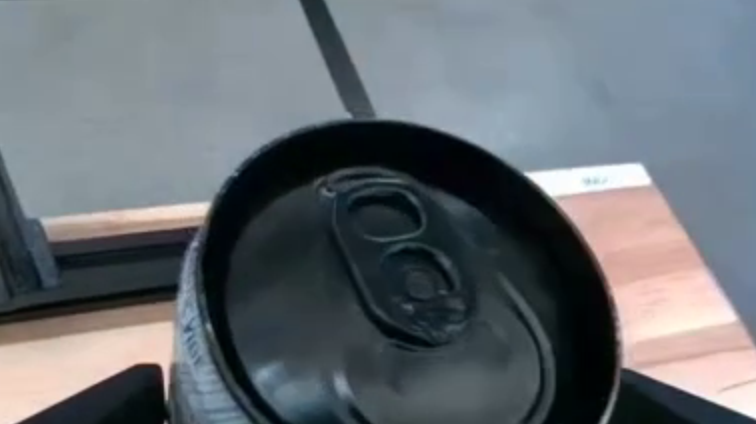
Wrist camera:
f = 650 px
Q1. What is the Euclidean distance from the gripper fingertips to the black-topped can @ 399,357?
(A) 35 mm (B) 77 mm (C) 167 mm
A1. A

